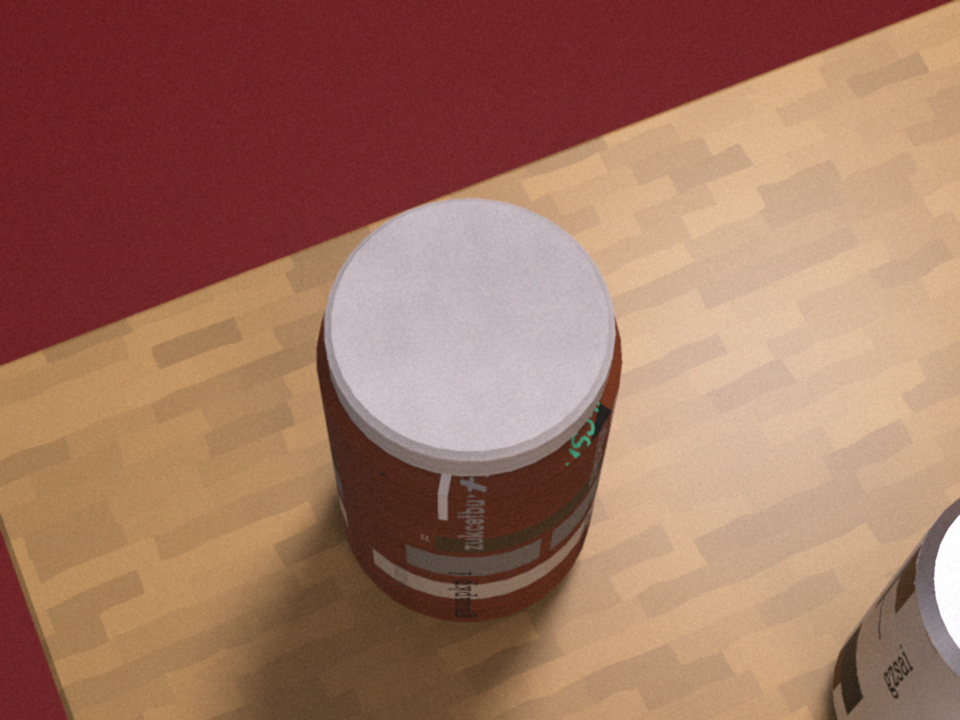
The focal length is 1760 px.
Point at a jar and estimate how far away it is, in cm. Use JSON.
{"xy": [468, 404], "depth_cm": 46.0}
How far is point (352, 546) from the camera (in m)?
0.580
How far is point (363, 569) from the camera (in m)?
0.584
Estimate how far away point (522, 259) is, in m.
0.478
